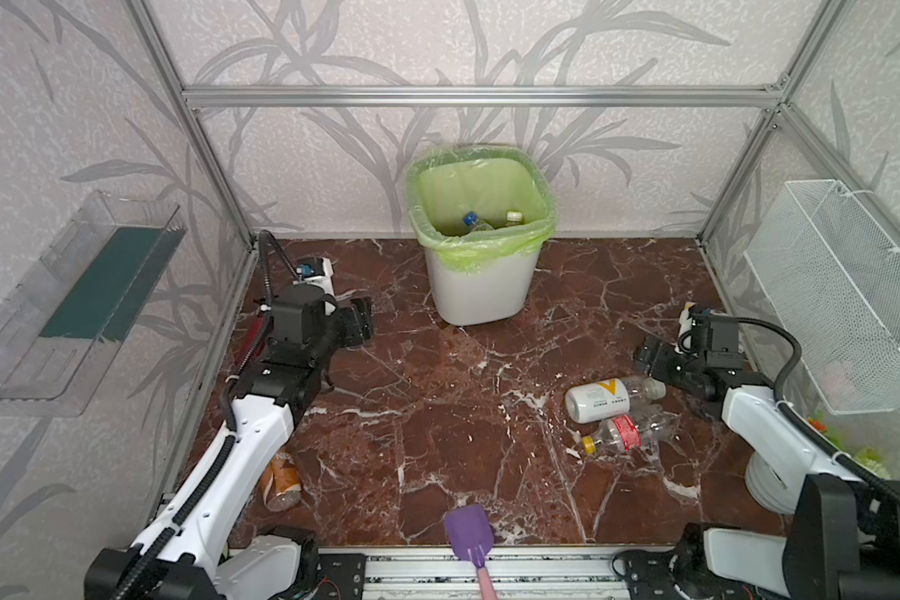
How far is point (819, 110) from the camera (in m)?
0.91
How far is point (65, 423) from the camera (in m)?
0.71
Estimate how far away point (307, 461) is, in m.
0.87
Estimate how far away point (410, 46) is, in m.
0.92
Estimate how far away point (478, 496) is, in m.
0.84
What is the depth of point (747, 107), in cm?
102.1
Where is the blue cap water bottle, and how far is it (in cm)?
(472, 218), 106.0 cm
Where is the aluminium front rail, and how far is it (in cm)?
(401, 582), 76.5 cm
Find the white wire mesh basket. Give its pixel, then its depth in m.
(885, 349), 0.619 m
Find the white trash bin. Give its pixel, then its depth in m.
(495, 292), 1.058 m
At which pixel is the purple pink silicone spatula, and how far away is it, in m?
(471, 532), 0.788 m
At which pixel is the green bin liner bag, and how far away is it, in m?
(475, 208), 1.081 m
